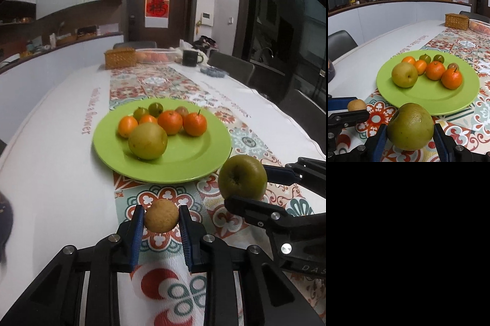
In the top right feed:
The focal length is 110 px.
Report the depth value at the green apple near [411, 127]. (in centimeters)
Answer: 9.4 centimeters.
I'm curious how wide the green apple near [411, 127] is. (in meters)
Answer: 0.043 meters.
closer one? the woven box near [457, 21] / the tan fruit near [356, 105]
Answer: The tan fruit.
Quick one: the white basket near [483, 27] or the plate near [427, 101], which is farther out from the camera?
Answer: The white basket.
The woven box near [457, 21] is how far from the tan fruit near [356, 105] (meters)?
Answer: 0.782 meters.
